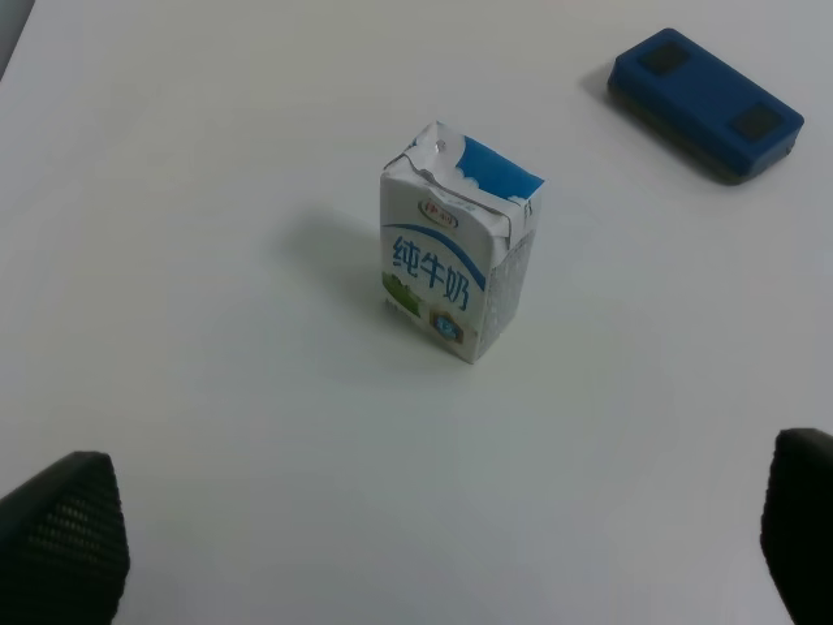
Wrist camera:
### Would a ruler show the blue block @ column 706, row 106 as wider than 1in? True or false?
True.

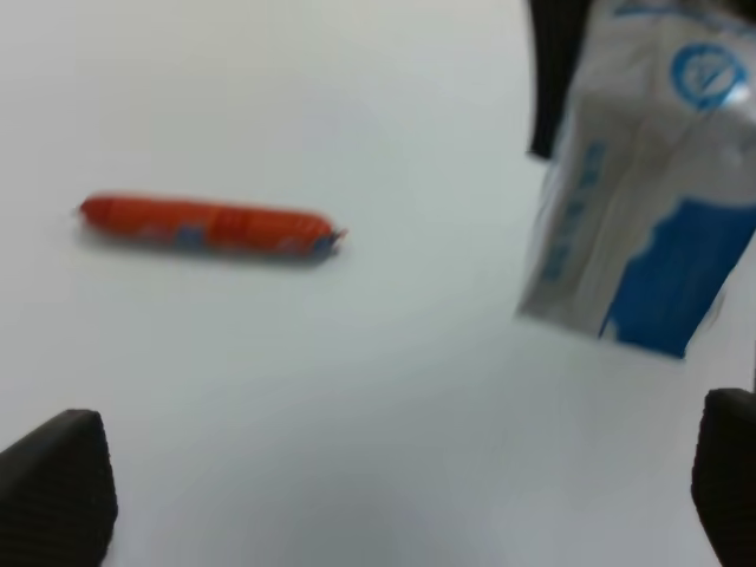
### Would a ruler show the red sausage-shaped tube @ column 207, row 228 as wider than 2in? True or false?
False.

